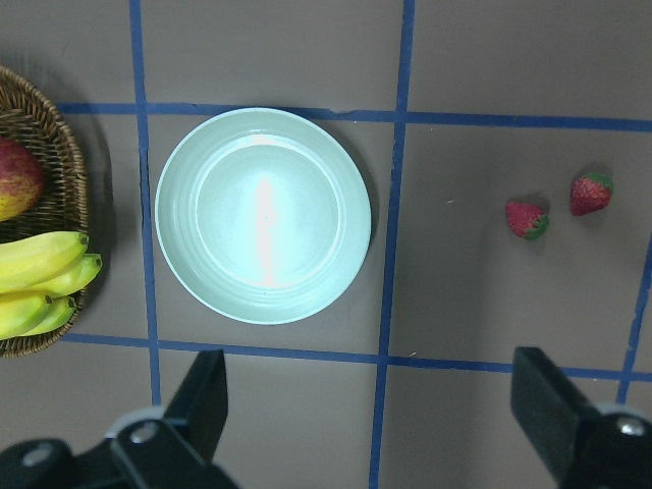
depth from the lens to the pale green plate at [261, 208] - 445 millimeters
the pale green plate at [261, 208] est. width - 197 millimeters
